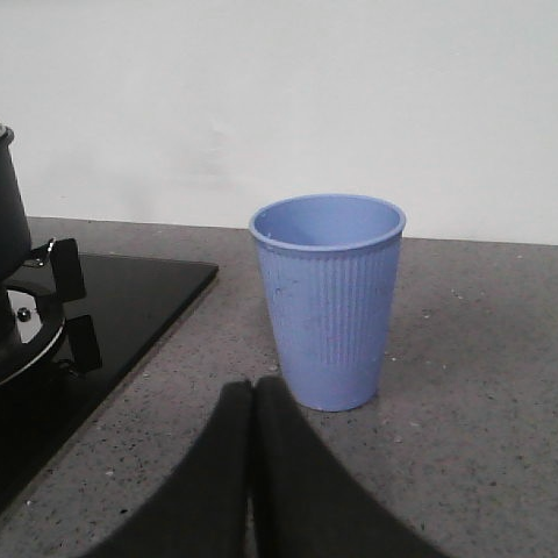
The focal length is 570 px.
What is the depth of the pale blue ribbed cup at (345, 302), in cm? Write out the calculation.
Physical size ~ 6.6 cm
Edges: (265, 290), (390, 310)
Size in pixels = sqrt((390 - 265)**2 + (310 - 290)**2) = 127 px
Depth = focal length * physical size / size in pixels = 570 * 6.6 / 127 = 29.6 cm
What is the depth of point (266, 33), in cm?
50.7
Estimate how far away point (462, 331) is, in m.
0.389
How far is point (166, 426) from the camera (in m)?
0.321
